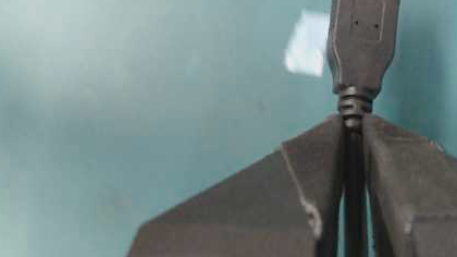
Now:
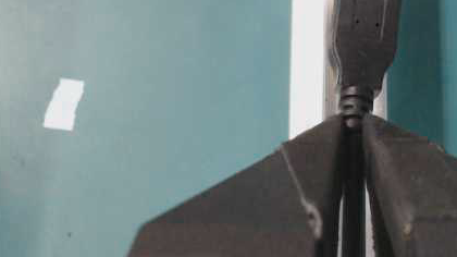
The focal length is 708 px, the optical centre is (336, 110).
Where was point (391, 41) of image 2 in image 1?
moved
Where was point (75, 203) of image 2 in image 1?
hidden
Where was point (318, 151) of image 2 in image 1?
on the gripper
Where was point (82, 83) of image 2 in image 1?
[324, 14]
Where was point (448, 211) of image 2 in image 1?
on the gripper
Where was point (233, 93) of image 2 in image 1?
out of view
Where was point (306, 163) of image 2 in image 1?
on the gripper
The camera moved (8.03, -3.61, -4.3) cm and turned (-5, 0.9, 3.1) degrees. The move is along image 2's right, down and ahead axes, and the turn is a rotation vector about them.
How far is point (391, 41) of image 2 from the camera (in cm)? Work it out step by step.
Same point in image 1: it moved, so can't triangulate
Depth: about 16.2 cm
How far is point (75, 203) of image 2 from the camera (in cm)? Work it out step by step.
Same point in image 1: hidden, so can't triangulate
Depth: about 23.6 cm
